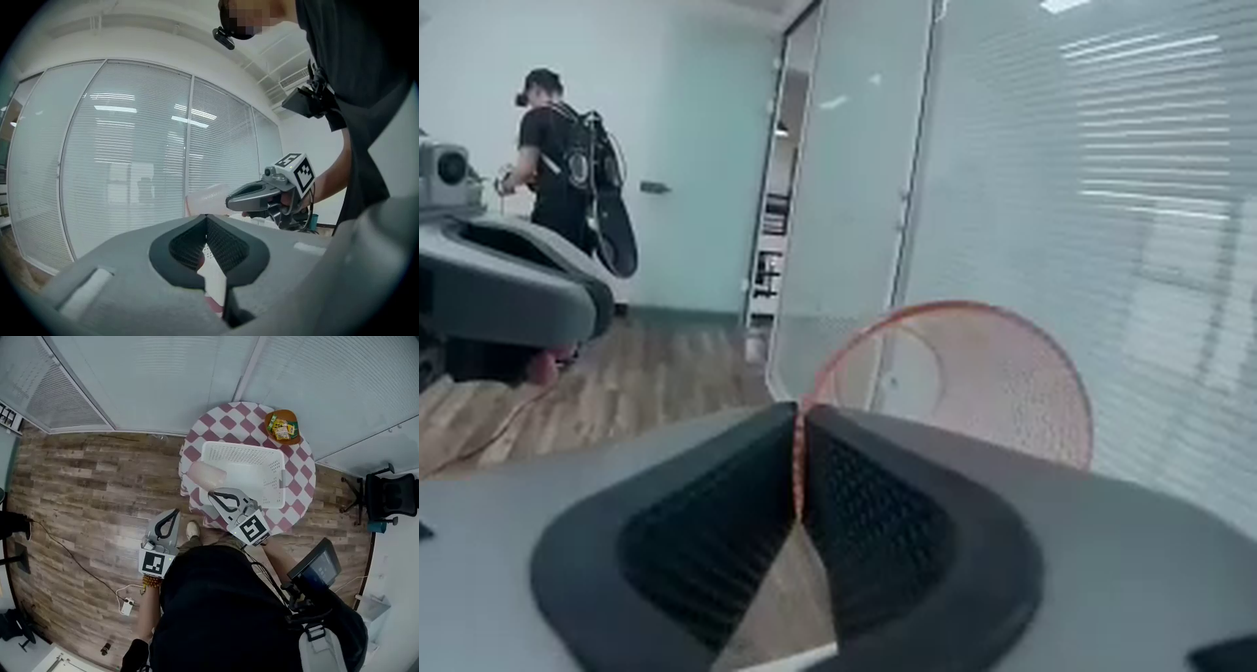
1. Camera-to-spot at pixel (733,113) range? Report lengths in feet. A rough figure will do. Tell me briefly.
Its depth is about 9 ft.
2. Camera-to-spot at pixel (696,392) range? Report lengths in feet. A rough figure will do. Tell me briefly.
Its depth is about 7 ft.
3. Camera-to-spot at pixel (545,19) range? Report lengths in feet. A rough figure will do. Tell me briefly.
Its depth is about 6 ft.
4. Camera-to-spot at pixel (611,28) range? Report lengths in feet. A rough figure will do. Tell me briefly.
Its depth is about 7 ft.
5. Camera-to-spot at pixel (789,28) range? Report lengths in feet. A rough figure will do. Tell me briefly.
Its depth is about 8 ft.
6. what's the real distance the spot at pixel (545,19) to the spot at pixel (1040,48)
Report lengths in feet. A rough figure will do. Tell me briefly.
It's about 10 ft.
